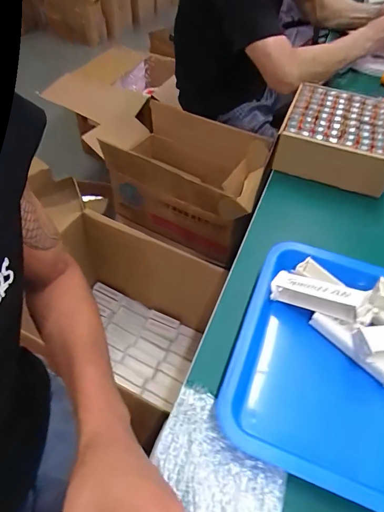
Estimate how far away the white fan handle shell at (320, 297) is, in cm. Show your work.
Endpoints: (270, 284), (371, 309)
Actual span ≈ 11.7 cm
Span in pixels = √((371 − 270)² + (309 − 284)²) = 104 px
Focal length ≈ 350 px
Distance = focal length × actual span / span in pixels = 350 × 11.7 / 104 = 39.4 cm
